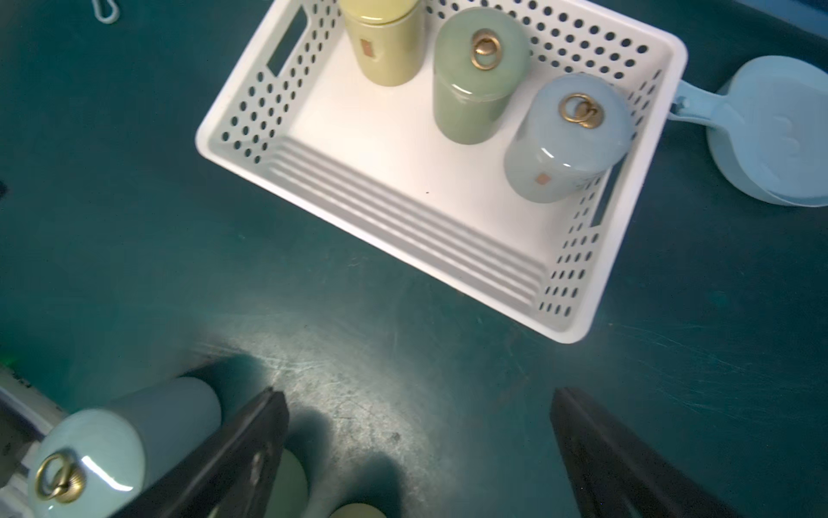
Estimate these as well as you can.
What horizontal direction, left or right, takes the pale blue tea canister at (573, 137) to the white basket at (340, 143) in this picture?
left
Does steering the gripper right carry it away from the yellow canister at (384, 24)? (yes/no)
yes
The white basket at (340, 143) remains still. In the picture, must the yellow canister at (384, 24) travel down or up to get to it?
down
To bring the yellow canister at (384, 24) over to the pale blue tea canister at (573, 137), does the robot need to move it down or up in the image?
down
